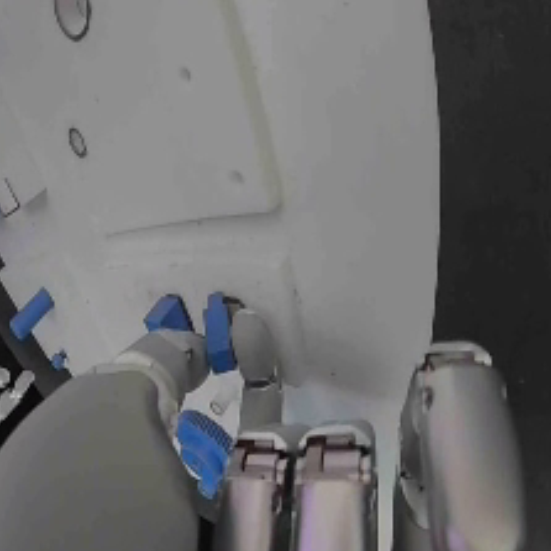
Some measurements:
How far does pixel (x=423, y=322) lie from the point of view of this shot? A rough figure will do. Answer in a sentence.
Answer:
The distance from the camera to pixel (x=423, y=322) is 111 millimetres.
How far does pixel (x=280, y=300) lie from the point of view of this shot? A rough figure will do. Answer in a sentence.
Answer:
The distance from the camera to pixel (x=280, y=300) is 128 millimetres.
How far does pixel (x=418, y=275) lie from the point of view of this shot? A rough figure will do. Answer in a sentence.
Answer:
The distance from the camera to pixel (x=418, y=275) is 105 millimetres.
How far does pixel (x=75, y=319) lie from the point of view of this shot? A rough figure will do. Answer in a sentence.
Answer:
The distance from the camera to pixel (x=75, y=319) is 230 millimetres.
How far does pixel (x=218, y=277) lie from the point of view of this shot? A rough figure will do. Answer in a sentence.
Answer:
The distance from the camera to pixel (x=218, y=277) is 137 millimetres.
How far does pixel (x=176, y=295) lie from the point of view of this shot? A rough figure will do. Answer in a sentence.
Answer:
The distance from the camera to pixel (x=176, y=295) is 156 millimetres.
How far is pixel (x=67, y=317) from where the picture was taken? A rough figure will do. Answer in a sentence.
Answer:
From the lens, pixel (x=67, y=317) is about 233 millimetres away.
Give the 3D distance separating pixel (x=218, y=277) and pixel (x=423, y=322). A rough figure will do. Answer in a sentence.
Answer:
The straight-line distance between pixel (x=218, y=277) and pixel (x=423, y=322) is 78 millimetres.
